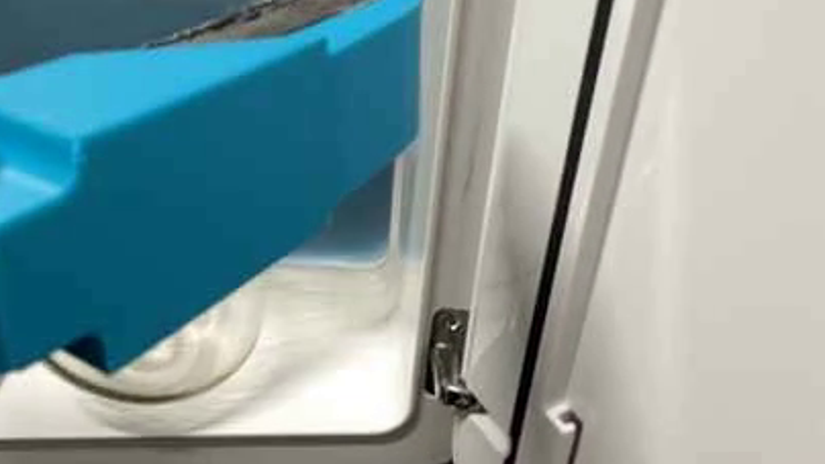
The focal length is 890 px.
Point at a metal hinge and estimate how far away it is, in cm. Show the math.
Pixel: (446, 385)
Opposite edges: (440, 311), (455, 408)
Apparent size = sqrt((455 - 440)**2 + (408 - 311)**2) = 98 px
Actual size ~ 2.8 cm
Depth = focal length * actual size / apparent size = 890 * 2.8 / 98 = 25.4 cm
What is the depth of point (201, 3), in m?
0.422
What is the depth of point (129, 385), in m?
0.293
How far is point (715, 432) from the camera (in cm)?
18.0
